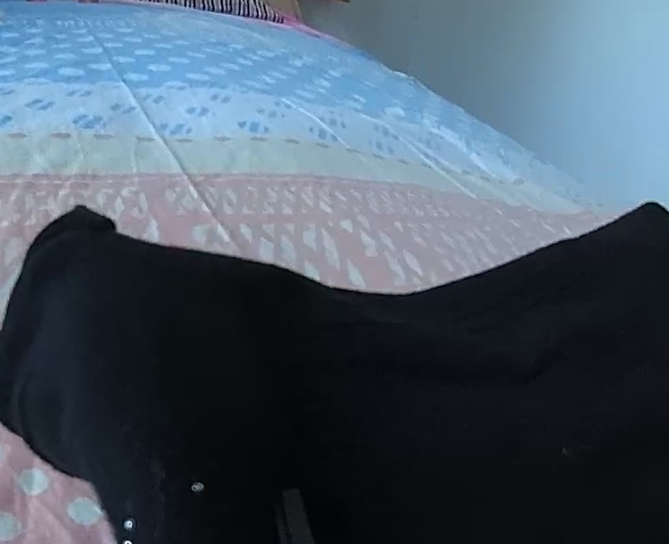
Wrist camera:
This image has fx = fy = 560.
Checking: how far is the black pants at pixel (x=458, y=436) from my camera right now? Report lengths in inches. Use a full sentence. The depth of the black pants at pixel (x=458, y=436) is 6.1 inches.
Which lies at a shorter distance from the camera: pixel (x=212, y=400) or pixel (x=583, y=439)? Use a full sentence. Weighing pixel (x=212, y=400) against pixel (x=583, y=439) for camera distance, the nearer is pixel (x=212, y=400).
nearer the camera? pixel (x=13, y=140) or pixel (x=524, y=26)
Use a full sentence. Looking at pixel (x=13, y=140) and pixel (x=524, y=26), what sits nearer the lens is pixel (x=13, y=140).
